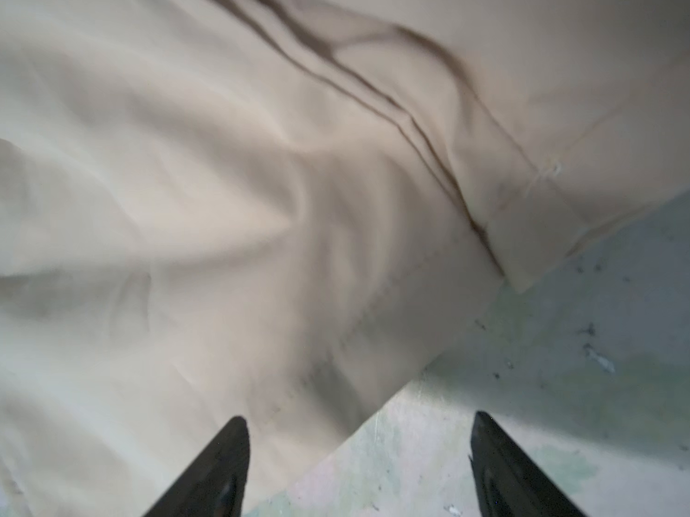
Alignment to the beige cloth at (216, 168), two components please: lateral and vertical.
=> Left by 49 millimeters, up by 59 millimeters
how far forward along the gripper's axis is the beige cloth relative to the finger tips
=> 56 millimeters
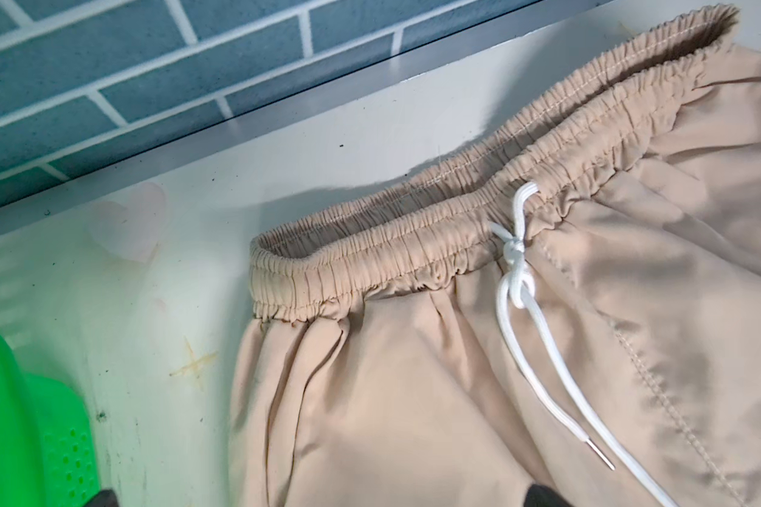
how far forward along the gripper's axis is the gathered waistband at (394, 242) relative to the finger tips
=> 154 millimeters
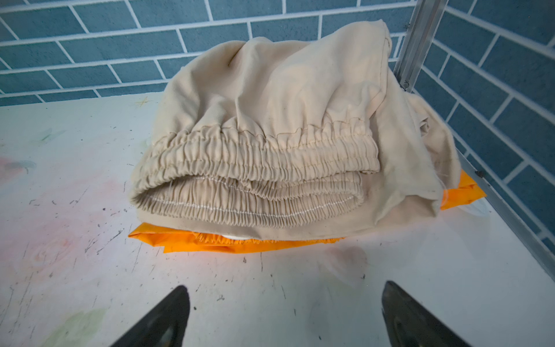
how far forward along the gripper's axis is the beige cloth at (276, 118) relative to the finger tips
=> 97 millimeters
